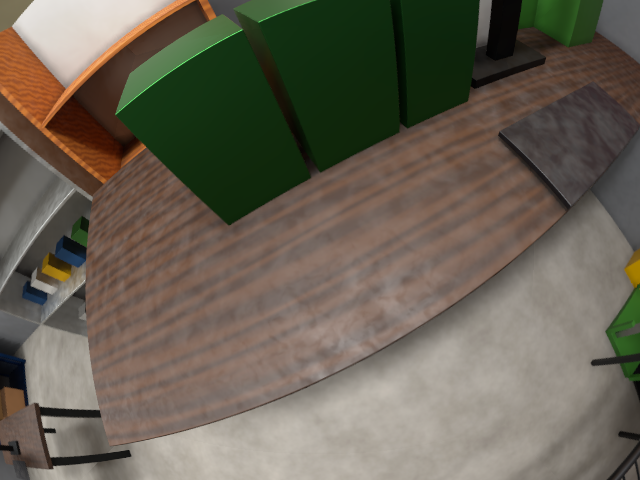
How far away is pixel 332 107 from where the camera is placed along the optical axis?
0.424 m

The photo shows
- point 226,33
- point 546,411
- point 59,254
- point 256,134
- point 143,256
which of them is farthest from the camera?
point 59,254

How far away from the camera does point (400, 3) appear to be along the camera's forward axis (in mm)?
295

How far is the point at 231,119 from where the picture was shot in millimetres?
362

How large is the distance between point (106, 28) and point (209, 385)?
1296 mm

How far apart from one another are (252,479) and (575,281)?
2.274 meters

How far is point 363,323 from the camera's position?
407mm

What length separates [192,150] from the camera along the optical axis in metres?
0.371

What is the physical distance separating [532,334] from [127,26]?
242.5 cm

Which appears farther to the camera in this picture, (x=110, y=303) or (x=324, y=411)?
(x=324, y=411)

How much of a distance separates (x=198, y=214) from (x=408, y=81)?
531 millimetres

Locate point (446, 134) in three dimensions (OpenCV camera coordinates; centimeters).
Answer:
(27.4, -22.9, 51.8)

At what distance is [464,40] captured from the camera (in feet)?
1.265

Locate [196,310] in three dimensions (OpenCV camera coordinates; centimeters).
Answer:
(-24.3, 13.9, 48.7)

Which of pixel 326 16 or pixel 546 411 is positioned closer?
pixel 326 16

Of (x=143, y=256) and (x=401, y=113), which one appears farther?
(x=143, y=256)

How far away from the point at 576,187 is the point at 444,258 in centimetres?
34.1

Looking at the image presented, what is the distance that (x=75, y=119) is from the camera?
2.386 ft

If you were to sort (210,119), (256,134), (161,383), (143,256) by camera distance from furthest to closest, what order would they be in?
(143,256), (161,383), (256,134), (210,119)

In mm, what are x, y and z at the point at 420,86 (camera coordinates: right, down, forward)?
(199, -304, 456)

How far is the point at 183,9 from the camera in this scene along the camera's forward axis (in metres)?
0.725

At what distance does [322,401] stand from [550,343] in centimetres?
132.2

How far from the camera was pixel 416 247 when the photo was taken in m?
0.436
